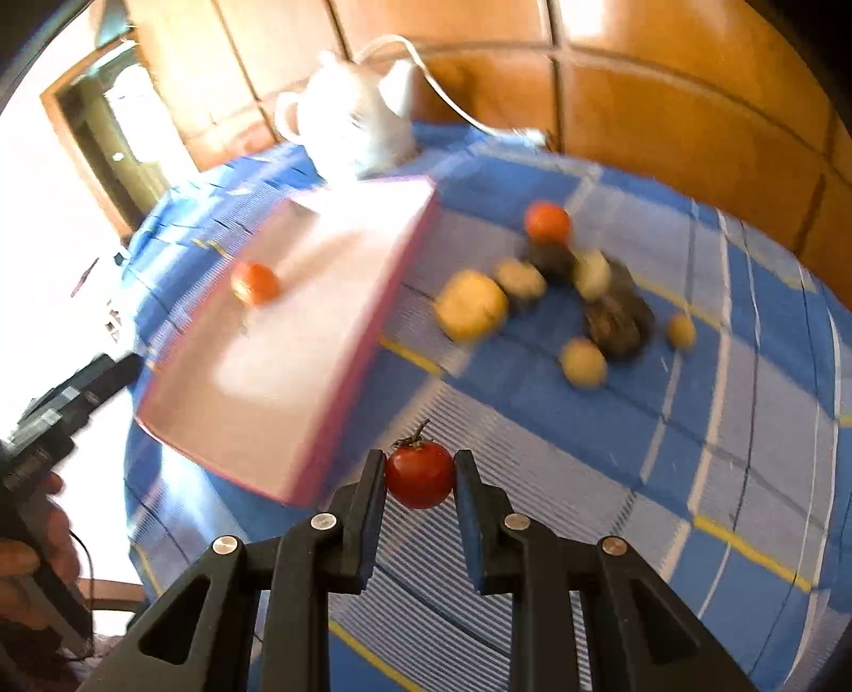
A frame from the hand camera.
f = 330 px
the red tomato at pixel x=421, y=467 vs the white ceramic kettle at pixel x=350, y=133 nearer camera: red tomato
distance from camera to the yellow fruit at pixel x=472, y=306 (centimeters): 19.7
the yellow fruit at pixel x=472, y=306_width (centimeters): 4.6
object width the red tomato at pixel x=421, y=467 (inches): 1.0
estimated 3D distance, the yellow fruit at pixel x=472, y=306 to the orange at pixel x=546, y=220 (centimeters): 10.7
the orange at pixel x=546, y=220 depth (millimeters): 224
